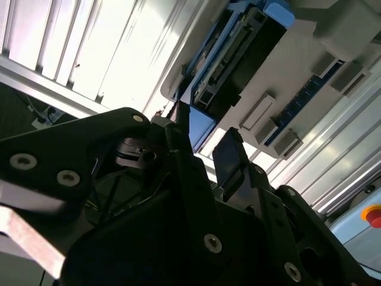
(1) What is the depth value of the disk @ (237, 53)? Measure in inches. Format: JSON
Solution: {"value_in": 5.6}
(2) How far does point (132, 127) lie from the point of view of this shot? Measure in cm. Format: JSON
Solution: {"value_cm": 10.3}
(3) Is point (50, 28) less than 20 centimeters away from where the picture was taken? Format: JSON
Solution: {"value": false}
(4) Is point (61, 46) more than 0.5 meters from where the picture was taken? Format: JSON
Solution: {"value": false}
